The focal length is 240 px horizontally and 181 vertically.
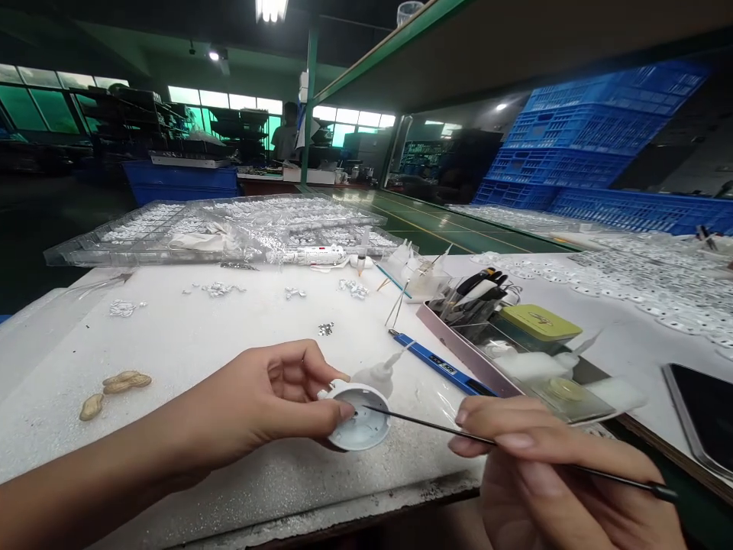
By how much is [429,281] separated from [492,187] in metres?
1.688

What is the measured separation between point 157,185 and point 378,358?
74.56 inches

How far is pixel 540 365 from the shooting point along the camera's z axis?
27.3cm

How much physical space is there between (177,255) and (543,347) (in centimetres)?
54.2

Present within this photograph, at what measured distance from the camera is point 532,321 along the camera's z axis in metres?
0.311

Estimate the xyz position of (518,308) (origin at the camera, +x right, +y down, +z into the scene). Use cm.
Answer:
(17.5, 5.2, 33.3)

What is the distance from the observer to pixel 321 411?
0.410 ft

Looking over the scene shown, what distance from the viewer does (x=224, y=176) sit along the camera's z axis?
56.49 inches

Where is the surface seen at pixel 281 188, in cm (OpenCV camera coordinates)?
(-63.1, -84.0, 165.7)

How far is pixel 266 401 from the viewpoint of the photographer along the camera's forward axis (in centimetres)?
12.1

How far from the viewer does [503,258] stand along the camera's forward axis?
2.109 feet

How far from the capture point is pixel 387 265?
1.591ft

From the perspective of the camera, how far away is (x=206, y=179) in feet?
4.527

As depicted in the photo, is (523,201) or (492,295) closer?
(492,295)

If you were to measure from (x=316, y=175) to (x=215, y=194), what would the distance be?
77.1cm

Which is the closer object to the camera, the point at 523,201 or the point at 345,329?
the point at 345,329

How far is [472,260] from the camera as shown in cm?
60.8

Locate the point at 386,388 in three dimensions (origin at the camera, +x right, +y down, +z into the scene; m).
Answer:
(0.014, 0.122, 0.205)

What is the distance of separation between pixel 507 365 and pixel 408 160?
7801 millimetres

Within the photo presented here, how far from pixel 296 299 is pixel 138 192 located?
5.931 ft
